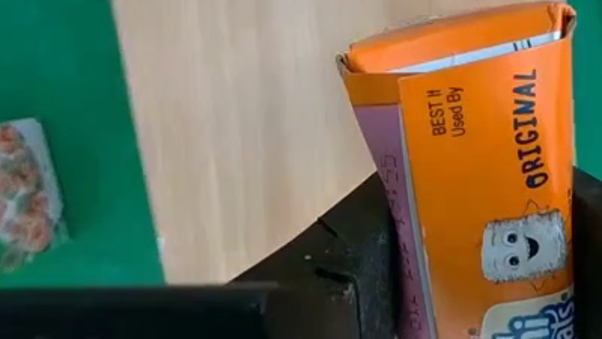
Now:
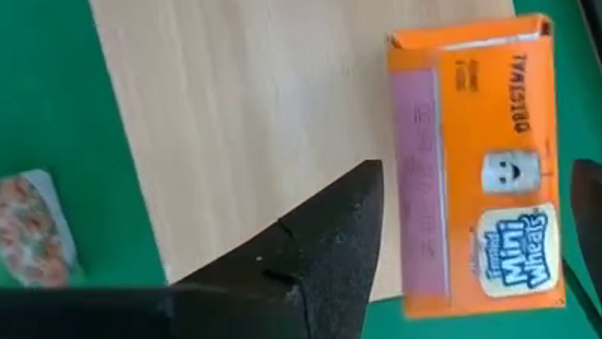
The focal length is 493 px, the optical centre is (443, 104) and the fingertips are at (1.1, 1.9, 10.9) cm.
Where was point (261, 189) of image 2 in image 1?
[271, 163]
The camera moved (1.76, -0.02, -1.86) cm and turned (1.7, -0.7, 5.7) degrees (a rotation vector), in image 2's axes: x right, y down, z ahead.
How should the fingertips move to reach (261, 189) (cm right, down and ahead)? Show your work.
In image 1: (271, 163)
Lens distortion: small
Without the rotation = (271, 163) rotated by (-1.7, 0.7, -5.7) degrees = (284, 194)
Disparity in x = 284 - 261 = 23 px
Pixels from centre = 284 - 443 = -159 px
Depth = (focal length * move right - pixels from centre * move ahead) / disparity = (493 * 1.76 - (-159) * (-1.86)) / 23 = (867.68 - 295.74) / 23 = 571.94 / 23 = 24.9 cm
Right of the camera = (x - centre x) * depth / focal length = (261 - 443) * 24.9 / 493 = -9.2 cm
Down from the camera = (y - centre y) * depth / focal length = (189 - 104) * 24.9 / 493 = 4.3 cm
Offset = (right, down, depth) - fingertips = (-9.2, 4.3, 24.9) - (1.1, 1.9, 10.9) = (-10.3, 2.4, 14.0) cm
Would closing now pinch that exact spot? no
